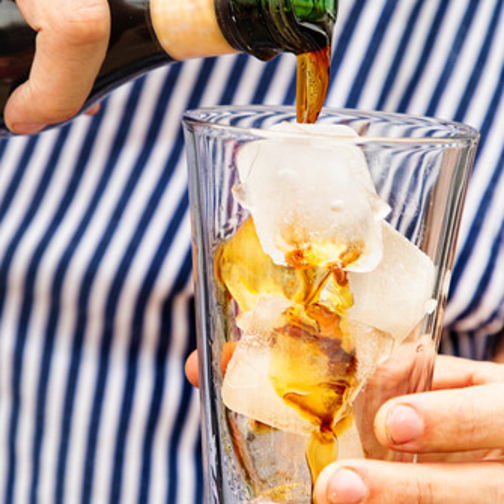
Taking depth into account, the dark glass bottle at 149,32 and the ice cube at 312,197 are 10 cm apart.
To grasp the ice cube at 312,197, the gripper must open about 4 cm.
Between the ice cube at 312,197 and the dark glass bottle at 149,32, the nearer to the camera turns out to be the ice cube.
